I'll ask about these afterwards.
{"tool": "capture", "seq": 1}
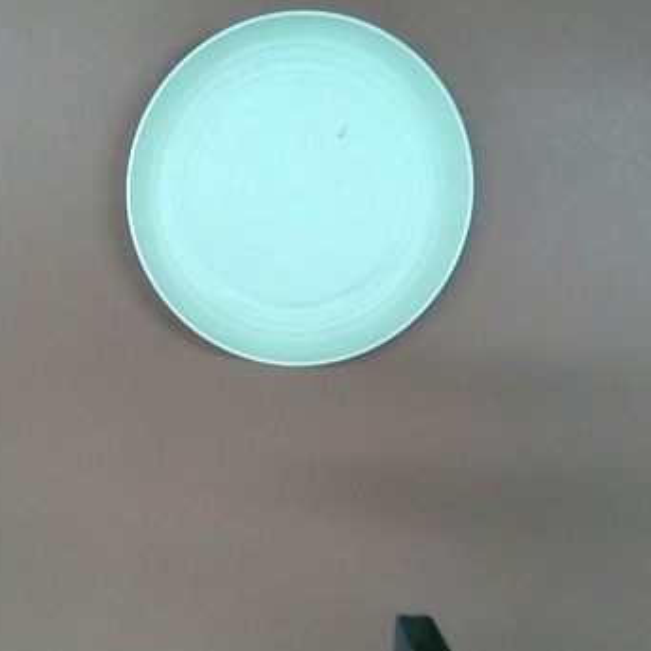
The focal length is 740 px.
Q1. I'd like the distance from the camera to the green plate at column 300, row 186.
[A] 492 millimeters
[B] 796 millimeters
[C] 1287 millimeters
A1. [A]

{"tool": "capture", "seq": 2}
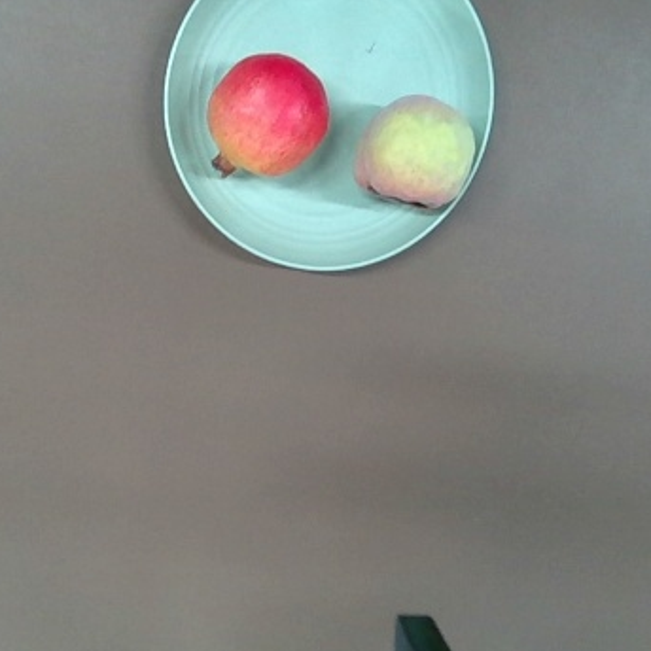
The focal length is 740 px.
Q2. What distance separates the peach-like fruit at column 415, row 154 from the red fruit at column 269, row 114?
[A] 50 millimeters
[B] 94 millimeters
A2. [B]

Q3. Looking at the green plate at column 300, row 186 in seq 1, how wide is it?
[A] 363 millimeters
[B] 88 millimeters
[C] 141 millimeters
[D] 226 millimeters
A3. [D]

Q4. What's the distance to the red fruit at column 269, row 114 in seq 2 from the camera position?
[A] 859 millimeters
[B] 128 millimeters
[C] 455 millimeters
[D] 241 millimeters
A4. [C]

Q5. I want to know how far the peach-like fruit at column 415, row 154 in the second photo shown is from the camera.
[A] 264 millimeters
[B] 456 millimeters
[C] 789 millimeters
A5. [B]

